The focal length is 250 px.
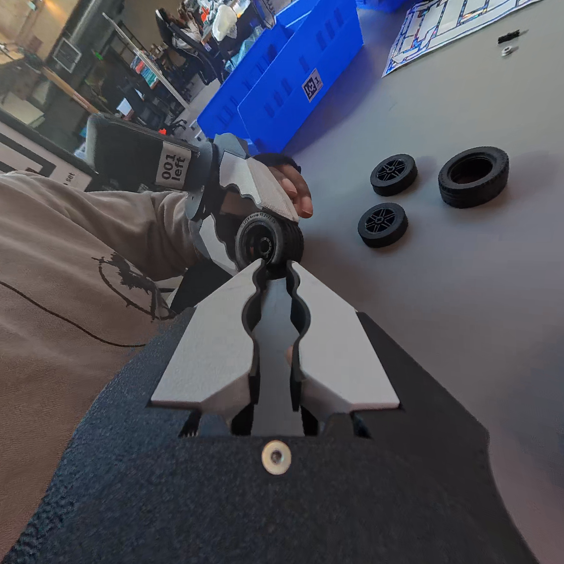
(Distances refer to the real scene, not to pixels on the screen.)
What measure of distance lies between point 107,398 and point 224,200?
7.74 inches

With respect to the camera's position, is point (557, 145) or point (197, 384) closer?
point (197, 384)

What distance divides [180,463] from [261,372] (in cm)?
20.8

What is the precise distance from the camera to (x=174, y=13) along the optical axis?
14.365 feet

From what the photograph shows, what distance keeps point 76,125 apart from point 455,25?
6.645 metres

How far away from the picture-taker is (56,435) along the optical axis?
0.624ft

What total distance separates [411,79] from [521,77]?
13.1 cm

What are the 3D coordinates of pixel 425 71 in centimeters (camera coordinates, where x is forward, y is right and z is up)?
(31.6, 17.9, 26.2)

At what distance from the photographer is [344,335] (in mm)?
84

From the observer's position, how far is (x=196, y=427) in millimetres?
60

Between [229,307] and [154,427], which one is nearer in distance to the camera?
[154,427]

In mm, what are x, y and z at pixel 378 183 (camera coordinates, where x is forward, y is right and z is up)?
(254, 98, 100)

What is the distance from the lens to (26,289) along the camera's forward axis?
9.10 inches

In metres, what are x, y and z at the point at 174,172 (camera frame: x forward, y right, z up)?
(0.238, -0.104, 0.105)

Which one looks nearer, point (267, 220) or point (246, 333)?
point (246, 333)

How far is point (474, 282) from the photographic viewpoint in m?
0.176

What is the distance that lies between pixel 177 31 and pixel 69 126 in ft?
13.013

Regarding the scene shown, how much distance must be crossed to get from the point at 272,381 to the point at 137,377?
18.3 centimetres

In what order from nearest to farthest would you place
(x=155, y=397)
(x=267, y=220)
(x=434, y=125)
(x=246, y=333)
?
(x=155, y=397)
(x=246, y=333)
(x=267, y=220)
(x=434, y=125)

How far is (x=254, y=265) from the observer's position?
0.411ft

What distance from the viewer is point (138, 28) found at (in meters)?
4.500

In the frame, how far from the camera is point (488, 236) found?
0.608 ft

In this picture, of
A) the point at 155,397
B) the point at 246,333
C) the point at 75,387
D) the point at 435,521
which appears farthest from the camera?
the point at 75,387
